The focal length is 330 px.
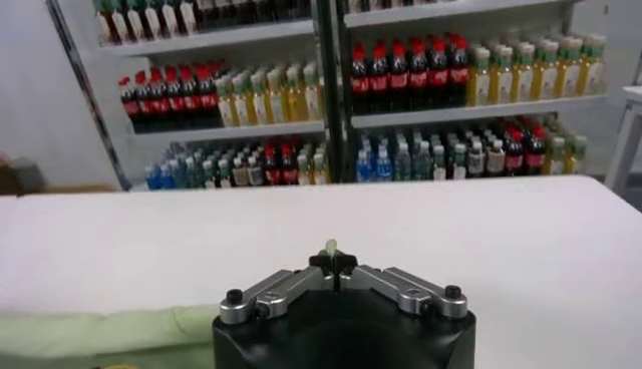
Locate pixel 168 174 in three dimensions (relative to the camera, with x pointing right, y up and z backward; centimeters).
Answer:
(-71.6, 6.2, -151.5)

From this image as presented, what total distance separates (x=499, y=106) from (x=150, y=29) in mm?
1362

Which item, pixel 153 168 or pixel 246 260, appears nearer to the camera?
pixel 246 260

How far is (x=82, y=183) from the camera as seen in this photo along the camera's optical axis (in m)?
2.383

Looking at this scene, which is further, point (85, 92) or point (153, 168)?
point (153, 168)

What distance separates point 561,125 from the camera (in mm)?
1329

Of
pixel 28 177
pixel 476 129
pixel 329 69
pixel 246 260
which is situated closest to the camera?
pixel 246 260

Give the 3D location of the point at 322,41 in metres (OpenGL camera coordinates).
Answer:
(-0.007, 0.489, -1.104)

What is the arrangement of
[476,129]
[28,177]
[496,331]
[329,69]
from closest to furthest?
[496,331] < [329,69] < [476,129] < [28,177]

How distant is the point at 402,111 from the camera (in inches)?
49.51

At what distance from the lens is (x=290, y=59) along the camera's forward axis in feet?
4.918

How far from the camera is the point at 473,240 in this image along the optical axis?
1.471 feet

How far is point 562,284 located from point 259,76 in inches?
47.79

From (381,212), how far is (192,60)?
1.409m

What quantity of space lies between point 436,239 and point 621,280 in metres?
0.198

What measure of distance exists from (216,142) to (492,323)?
60.85 inches

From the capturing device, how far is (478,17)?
4.489 ft

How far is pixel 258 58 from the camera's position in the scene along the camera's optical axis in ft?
4.975

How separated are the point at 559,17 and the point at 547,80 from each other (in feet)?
1.401

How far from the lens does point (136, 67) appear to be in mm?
1698

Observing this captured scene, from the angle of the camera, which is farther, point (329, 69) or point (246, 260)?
point (329, 69)

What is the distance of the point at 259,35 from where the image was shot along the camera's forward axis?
120.7cm

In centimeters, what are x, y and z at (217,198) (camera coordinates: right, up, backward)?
(-20.8, -1.9, -64.5)
